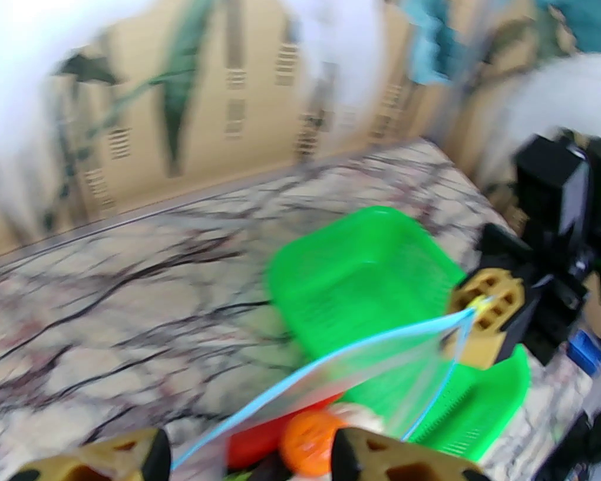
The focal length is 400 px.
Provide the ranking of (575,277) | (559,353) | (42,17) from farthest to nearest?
1. (559,353)
2. (42,17)
3. (575,277)

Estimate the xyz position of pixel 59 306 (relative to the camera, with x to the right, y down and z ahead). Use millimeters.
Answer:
(-340, 93, 478)

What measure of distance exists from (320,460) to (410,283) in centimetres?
36.0

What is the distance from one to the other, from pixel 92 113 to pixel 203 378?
1.252 ft

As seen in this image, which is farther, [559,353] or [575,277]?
[559,353]

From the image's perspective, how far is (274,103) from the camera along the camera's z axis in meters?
0.630

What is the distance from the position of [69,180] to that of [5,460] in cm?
41.5

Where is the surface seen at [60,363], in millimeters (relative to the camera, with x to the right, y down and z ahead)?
(-312, 163, 429)

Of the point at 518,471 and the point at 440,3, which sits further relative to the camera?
the point at 440,3

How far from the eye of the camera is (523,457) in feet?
1.559

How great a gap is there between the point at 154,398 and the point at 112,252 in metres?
0.238

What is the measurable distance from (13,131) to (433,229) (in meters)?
0.723

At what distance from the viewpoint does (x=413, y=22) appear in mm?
643

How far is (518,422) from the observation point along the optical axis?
51.3cm

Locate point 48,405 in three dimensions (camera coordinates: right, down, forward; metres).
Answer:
(-0.315, 0.211, 0.390)

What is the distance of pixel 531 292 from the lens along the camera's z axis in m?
0.215

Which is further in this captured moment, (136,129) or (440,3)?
(440,3)

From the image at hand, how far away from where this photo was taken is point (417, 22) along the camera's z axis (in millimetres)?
648

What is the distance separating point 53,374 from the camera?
1.367ft

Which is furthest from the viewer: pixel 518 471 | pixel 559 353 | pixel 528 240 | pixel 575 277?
pixel 559 353

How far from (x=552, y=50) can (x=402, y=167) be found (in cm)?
46.0

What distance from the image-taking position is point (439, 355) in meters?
0.231

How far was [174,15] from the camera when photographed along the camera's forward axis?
16.33 inches
